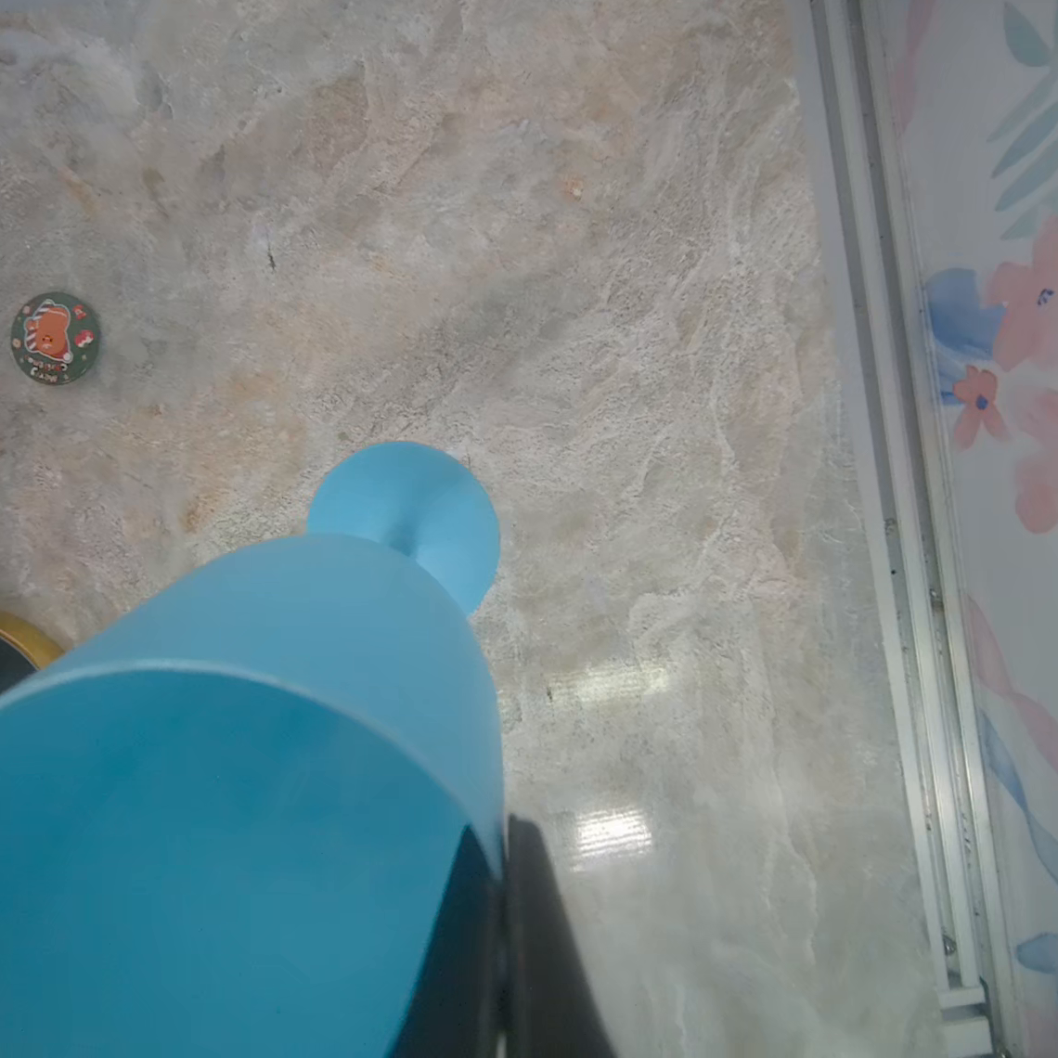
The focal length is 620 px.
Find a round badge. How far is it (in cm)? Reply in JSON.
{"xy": [54, 340], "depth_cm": 35.5}
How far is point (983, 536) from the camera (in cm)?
36.9
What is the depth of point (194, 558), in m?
0.363
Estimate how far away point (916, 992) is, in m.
0.363
